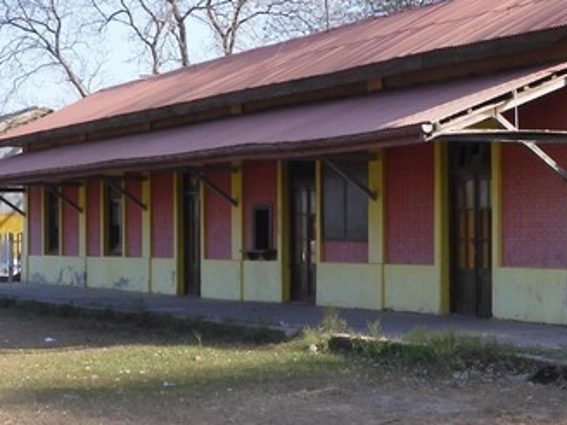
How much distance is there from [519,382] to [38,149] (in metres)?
24.5

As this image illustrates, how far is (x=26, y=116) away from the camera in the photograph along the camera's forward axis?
1769 inches

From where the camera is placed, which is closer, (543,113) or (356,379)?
(356,379)

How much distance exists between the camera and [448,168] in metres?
19.4

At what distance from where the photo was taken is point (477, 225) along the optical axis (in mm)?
18766

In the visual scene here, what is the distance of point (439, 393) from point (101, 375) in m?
3.76

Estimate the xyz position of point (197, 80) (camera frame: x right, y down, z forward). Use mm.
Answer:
(-1917, -2959, 29919)

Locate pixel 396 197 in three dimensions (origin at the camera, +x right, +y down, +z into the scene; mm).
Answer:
(1722, -222, 20262)

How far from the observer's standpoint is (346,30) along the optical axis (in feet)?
88.4

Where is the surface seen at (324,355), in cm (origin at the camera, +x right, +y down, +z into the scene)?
(47, 165, 1540)

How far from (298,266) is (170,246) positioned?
5.18 meters

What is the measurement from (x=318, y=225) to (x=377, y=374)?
8594 millimetres

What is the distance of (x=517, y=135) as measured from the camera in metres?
15.9

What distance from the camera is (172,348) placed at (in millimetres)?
17054

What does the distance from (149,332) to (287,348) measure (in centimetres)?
424

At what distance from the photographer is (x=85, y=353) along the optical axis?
16.7 m

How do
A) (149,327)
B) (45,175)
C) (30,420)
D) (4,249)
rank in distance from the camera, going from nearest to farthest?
(30,420) → (149,327) → (45,175) → (4,249)

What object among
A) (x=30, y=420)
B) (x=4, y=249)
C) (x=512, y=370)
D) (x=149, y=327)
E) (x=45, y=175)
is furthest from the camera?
(x=4, y=249)

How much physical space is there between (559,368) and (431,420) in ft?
8.20

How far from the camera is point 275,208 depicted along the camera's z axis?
77.1 ft

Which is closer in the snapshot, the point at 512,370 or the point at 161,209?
the point at 512,370

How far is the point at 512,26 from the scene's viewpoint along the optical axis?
713 inches
